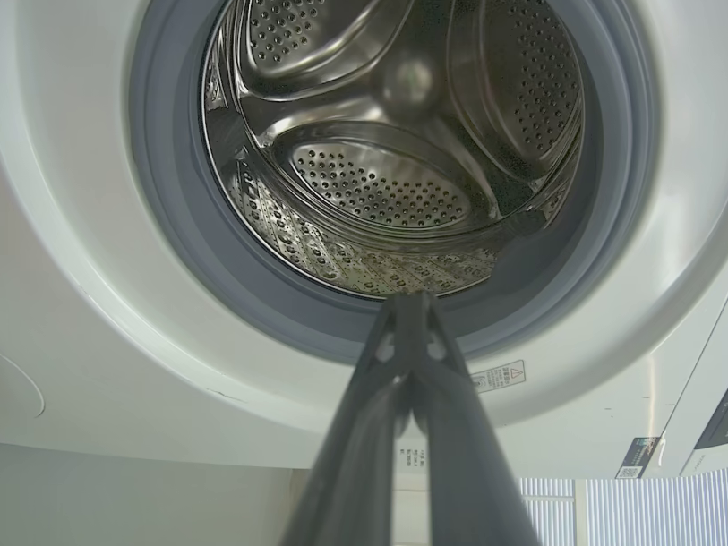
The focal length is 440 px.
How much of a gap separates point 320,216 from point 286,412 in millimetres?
379

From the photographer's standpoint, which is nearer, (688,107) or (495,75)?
(688,107)

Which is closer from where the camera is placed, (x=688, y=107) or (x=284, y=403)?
(x=688, y=107)

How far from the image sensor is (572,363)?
1.179 feet

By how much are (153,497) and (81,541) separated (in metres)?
0.168

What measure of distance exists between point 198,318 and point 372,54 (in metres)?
0.424

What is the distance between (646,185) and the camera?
276mm

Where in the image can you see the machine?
[409,261]

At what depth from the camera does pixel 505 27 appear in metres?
0.552

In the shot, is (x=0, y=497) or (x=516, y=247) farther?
(x=0, y=497)

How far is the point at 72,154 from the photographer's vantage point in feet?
1.086

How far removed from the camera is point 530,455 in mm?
404

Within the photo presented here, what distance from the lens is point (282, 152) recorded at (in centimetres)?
70.9

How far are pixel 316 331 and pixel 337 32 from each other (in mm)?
433

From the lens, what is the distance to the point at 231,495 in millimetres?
1116

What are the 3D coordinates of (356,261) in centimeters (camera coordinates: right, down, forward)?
(-1.1, -1.7, 70.8)

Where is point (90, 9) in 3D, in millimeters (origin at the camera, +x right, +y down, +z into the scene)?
(-161, -156, 278)

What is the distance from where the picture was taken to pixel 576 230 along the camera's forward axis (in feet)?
1.012
